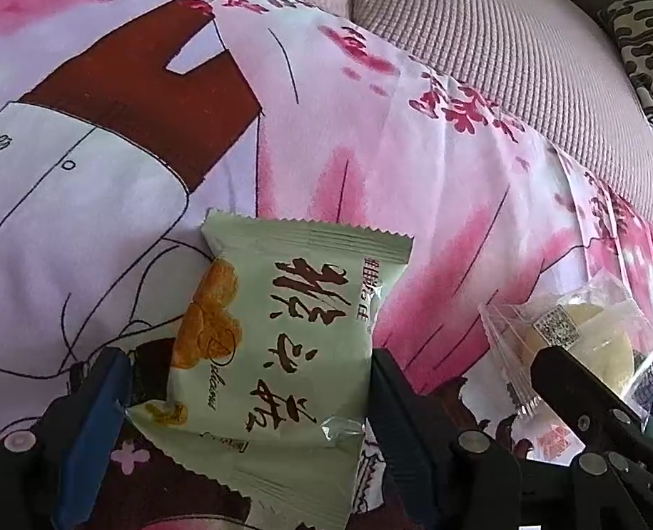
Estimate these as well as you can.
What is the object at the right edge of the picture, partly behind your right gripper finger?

A clear plastic-wrapped item

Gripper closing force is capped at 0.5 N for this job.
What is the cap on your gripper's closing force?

The closing force is capped at 0.5 N.

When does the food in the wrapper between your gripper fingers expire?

Can't tell from the photo.

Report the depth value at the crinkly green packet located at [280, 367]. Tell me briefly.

The crinkly green packet located at [280, 367] lies at roughly 10.6 cm from the camera.

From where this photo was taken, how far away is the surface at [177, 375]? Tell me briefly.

The surface at [177, 375] appears at a camera distance of 10.2 cm.

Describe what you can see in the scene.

A pale green packet with brown Chinese-style lettering sits between your black gripper fingers, on a pink and white cloth printed with a cartoon drawing. A clear plastic-wrapped item lies to the right, and a ribbed, light-colored fabric surface is visible behind the cloth.

